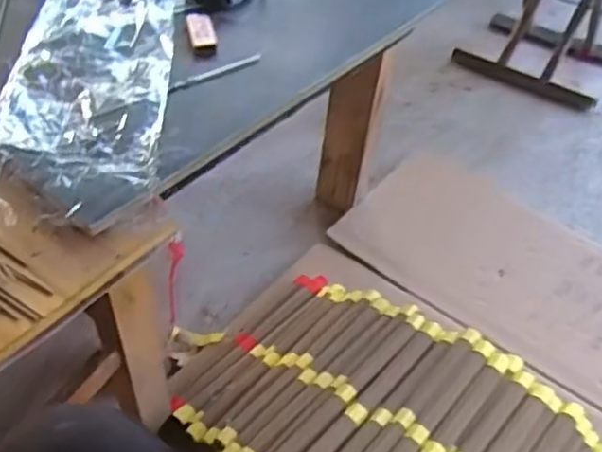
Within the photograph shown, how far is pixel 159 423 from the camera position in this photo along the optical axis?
868 mm

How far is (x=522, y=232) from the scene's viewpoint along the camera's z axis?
1225 mm

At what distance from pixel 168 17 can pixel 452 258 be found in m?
0.626

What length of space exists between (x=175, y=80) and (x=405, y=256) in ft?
1.889

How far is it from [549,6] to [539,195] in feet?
1.949

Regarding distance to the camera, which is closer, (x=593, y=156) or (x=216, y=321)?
(x=216, y=321)

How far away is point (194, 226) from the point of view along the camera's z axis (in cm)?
119.2

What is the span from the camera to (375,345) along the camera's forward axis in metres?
0.884

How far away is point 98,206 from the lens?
0.593 m

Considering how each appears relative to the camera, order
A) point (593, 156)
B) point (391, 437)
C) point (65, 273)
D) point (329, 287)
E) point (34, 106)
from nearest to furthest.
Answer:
point (65, 273)
point (34, 106)
point (391, 437)
point (329, 287)
point (593, 156)

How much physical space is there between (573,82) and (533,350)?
690 millimetres

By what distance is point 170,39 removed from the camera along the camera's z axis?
30.46 inches

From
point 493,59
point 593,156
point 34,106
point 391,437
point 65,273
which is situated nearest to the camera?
point 65,273

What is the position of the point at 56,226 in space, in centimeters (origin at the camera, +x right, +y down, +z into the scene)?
(-22.4, 0.0, 59.8)

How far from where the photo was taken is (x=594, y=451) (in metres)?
0.847

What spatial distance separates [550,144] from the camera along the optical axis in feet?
4.544

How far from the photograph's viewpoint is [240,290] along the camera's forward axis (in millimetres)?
1106

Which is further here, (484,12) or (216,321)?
(484,12)

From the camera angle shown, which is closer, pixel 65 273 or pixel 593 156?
pixel 65 273

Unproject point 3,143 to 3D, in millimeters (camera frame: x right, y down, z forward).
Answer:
(-281, -78, 612)

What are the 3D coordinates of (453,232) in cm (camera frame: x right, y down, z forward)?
(25.2, 1.2, 121.6)

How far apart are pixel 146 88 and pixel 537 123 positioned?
0.947 meters

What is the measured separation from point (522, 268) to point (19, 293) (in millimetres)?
857
